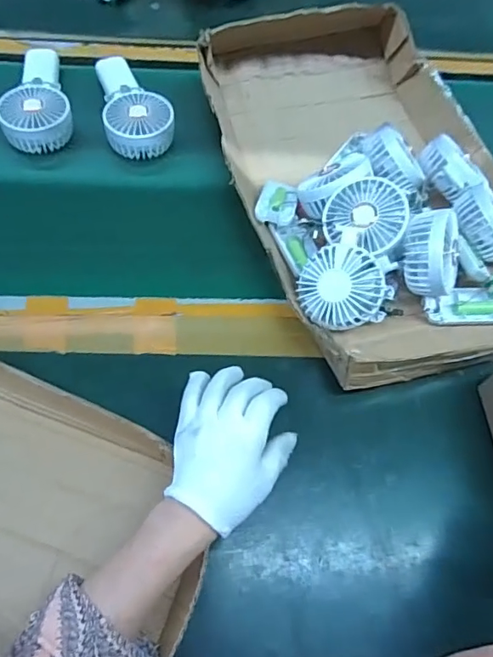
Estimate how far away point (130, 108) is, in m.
0.639
